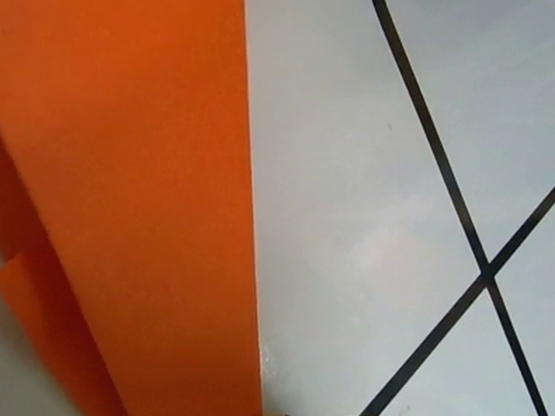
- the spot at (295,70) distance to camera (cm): 10.2
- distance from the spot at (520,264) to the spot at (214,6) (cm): 10.4
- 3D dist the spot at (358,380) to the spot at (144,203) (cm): 5.7
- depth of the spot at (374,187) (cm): 11.2
